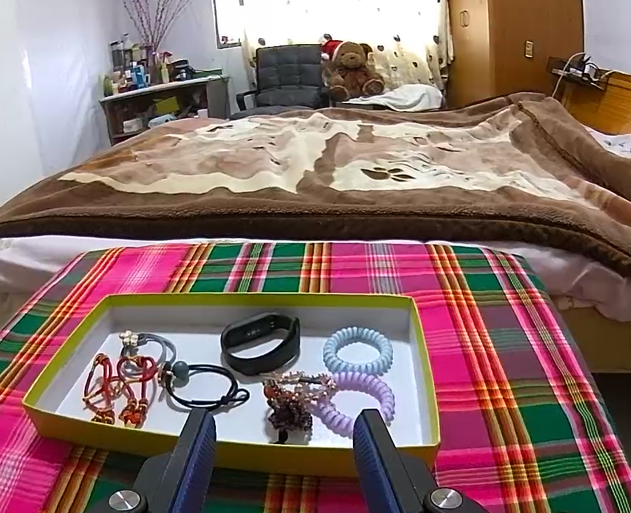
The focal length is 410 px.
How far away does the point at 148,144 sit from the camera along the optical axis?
127.3 centimetres

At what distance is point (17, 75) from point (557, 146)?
2.280 metres

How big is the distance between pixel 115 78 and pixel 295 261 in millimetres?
2490

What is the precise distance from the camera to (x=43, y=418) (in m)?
0.219

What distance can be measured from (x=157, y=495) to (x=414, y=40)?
9.221ft

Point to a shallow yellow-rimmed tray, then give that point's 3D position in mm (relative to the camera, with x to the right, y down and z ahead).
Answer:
[231, 453], at (-46, 110, 209)

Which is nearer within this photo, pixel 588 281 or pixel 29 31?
pixel 588 281

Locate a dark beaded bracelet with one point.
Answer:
[288, 404]

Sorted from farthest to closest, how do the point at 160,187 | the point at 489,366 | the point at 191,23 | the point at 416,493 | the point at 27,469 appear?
the point at 191,23, the point at 160,187, the point at 489,366, the point at 27,469, the point at 416,493

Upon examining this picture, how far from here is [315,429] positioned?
0.810 ft

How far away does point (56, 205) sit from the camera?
0.730m

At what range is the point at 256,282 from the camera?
0.421 metres

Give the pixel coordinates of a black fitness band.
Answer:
(261, 341)

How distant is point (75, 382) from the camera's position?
0.940 feet

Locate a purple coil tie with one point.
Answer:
(361,398)

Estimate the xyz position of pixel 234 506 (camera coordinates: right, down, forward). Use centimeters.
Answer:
(-4.5, 14.0, 19.8)

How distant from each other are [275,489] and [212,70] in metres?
2.756

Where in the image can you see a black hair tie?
(208, 391)

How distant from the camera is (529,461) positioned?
214 mm

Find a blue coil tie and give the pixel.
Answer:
[358,349]

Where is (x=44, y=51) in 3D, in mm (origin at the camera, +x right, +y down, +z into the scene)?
(-1360, -1145, 1622)

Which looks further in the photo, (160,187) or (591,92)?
(591,92)

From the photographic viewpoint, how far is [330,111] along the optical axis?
1.799 m
